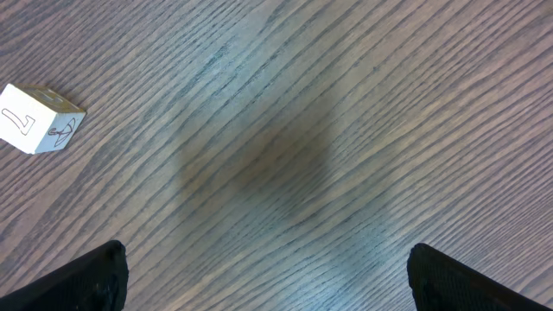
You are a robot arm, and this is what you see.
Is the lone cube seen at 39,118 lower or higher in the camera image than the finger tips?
The lone cube seen at 39,118 is higher in the camera image.
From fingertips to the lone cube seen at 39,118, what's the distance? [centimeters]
Around 15.8 cm, I'd say.
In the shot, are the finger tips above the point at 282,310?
Yes.
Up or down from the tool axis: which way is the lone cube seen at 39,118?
Move the gripper up.
